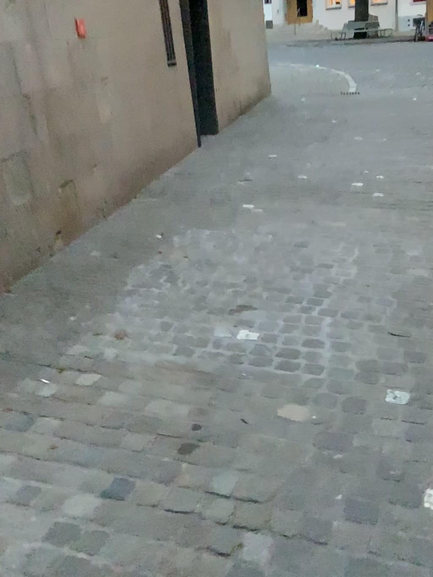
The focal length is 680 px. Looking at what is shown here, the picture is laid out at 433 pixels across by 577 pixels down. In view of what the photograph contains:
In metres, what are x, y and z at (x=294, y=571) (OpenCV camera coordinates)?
(0.20, 0.71, 1.77)

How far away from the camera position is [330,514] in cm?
195

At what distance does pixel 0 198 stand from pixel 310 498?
2.46m

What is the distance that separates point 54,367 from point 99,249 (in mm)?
1555

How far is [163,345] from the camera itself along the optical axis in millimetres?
2986

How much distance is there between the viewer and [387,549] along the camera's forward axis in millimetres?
1819

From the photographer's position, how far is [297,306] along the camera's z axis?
10.8 feet

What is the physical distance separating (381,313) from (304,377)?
2.36 feet

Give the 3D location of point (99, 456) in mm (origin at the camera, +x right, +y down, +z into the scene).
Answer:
(-376, 542, 2245)

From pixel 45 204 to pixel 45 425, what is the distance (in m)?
2.06

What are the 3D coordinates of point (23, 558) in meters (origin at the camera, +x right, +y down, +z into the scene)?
(-0.51, 0.71, 1.85)

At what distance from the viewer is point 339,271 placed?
3.72 metres

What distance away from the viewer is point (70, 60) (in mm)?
4544

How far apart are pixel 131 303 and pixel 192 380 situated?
33.8 inches

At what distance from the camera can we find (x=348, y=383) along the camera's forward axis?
2.61 meters

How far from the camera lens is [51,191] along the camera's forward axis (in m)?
4.26

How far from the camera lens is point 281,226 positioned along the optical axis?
4.51 m
